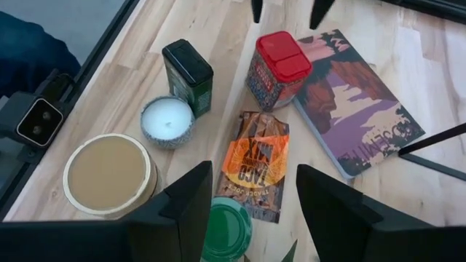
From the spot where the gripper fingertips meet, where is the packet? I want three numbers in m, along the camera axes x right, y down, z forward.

(0.010, 0.039, 0.174)

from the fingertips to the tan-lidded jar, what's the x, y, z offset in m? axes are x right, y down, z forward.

(-0.098, 0.011, 0.057)

